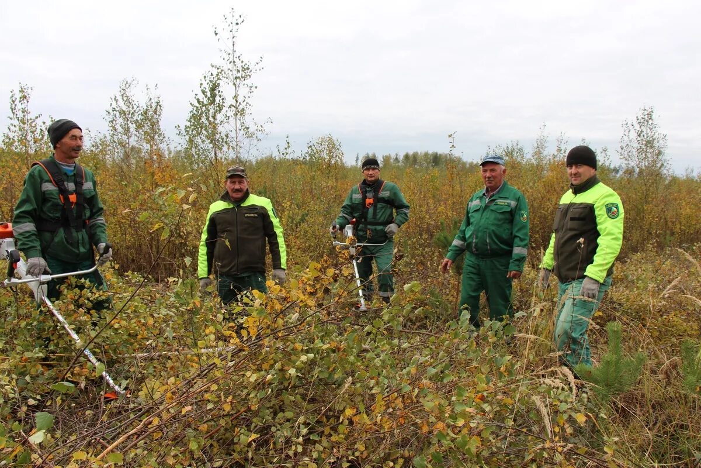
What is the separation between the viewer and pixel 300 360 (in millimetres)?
1970

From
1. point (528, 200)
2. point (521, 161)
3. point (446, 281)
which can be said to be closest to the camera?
point (446, 281)

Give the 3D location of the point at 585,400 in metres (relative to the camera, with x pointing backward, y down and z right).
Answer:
(-2.14, 0.82, 1.16)

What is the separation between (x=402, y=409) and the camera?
1881 millimetres

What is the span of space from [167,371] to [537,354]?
2.71 metres

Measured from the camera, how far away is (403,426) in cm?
193

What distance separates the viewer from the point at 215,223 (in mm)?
4156

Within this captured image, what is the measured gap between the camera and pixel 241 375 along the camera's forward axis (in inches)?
79.7

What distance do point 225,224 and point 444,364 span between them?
8.79ft

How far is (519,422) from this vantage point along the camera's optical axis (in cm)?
234

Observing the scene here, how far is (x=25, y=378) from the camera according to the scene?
2.58m

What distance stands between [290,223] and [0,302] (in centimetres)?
447

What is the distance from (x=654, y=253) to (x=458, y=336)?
8.03 m

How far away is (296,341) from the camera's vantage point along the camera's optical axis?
2047mm

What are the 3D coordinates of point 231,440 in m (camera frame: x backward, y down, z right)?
(-2.06, 0.98, -0.56)

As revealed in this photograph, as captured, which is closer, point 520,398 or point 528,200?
point 520,398

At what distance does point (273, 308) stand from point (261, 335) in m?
0.14

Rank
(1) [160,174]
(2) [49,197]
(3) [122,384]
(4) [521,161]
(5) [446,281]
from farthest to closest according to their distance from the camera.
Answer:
1. (4) [521,161]
2. (1) [160,174]
3. (5) [446,281]
4. (2) [49,197]
5. (3) [122,384]

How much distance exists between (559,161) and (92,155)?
10.9m

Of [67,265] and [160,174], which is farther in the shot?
[160,174]

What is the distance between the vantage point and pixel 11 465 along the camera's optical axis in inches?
64.3

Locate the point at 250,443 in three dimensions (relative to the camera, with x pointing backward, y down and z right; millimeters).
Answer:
(-2059, 993, -472)

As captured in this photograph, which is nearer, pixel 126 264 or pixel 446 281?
pixel 446 281
